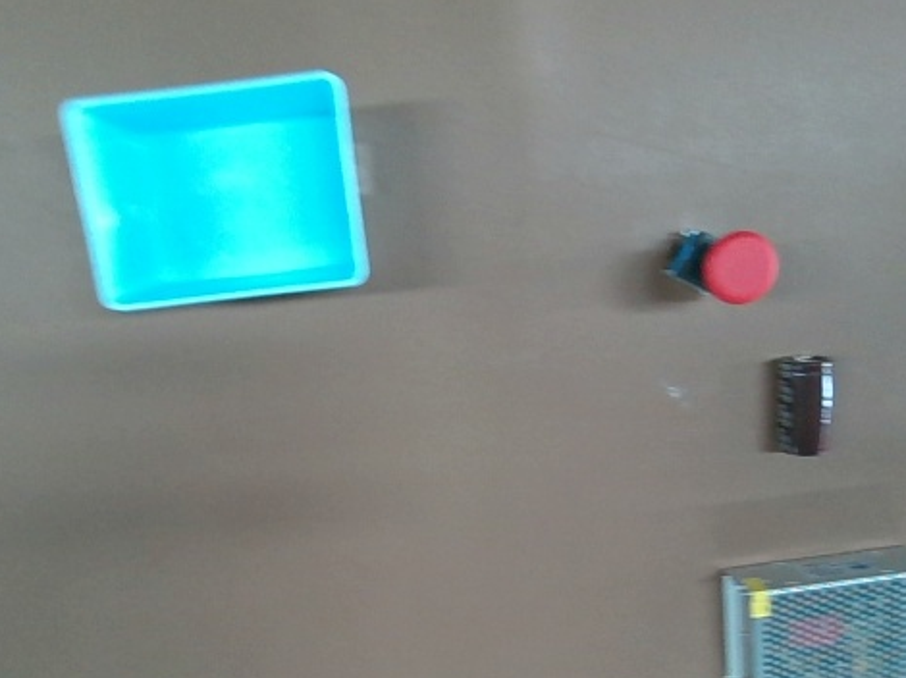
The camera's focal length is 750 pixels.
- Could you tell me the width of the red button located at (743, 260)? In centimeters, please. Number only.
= 4.0
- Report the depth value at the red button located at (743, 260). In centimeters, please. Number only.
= 39.4
